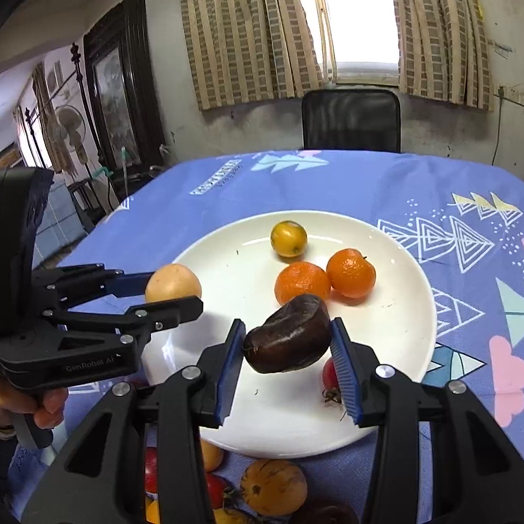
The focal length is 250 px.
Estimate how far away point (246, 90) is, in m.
1.068
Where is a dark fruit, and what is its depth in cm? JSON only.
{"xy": [293, 338], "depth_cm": 10.4}
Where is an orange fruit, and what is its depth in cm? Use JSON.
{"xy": [300, 277], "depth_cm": 19.9}
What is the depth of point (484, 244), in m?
0.246
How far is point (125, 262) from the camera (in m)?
0.319
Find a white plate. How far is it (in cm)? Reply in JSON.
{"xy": [280, 416], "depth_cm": 15.1}
